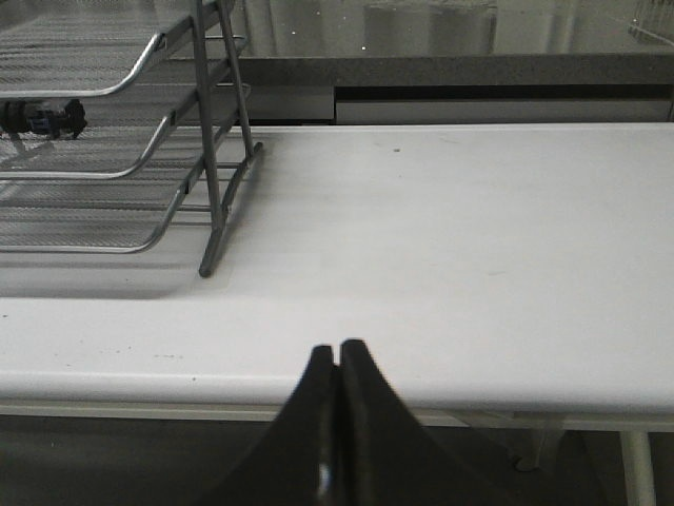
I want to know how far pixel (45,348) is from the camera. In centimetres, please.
38.0

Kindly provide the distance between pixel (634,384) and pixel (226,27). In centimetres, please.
46.2

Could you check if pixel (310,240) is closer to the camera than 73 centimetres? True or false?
true

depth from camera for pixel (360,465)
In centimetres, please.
7.0

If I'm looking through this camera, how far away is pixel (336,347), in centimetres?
37.6

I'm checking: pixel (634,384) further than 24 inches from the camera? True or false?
false

